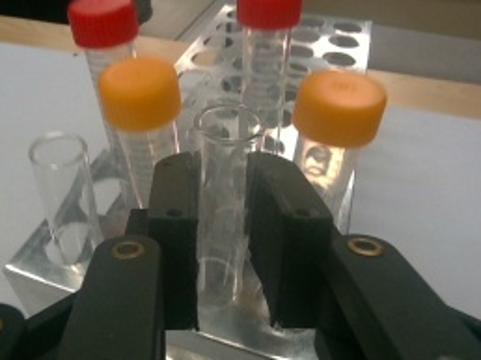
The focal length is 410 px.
For my lab report, what is the width of the orange cap at (340,103) (millimetres)?
=> approx. 19 mm
Distance between the orange-capped tube at (137,83) and the orange cap at (340,103) please
(Unit: millimetres)
=> approx. 49 mm
Give me the depth of the orange-capped tube at (137,83). (Unit: millimetres)
=> approx. 100 mm
Report the depth value at the orange cap at (340,103). (Unit: millimetres)
=> approx. 93 mm
